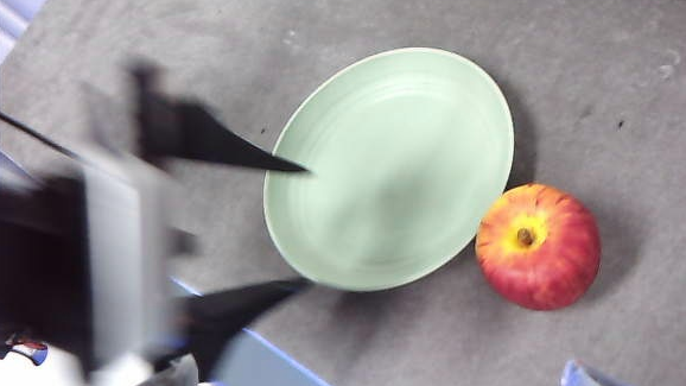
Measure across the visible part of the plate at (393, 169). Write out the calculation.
Physical size: about 20.0 cm
Opposite edges: (315, 280), (459, 56)
Apparent size = sqrt((459 - 315)^2 + (280 - 56)^2) = 266 px
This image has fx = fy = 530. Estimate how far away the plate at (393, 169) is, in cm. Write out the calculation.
Distance from the camera = focal length * physical size / apparent size = 530 * 20.0 / 266 = 39.8 cm
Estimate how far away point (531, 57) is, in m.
0.41
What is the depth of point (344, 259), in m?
0.41
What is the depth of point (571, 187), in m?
0.36
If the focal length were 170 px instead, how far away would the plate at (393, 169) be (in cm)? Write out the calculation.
Distance from the camera = focal length * physical size / apparent size = 170 * 20.0 / 266 = 12.8 cm
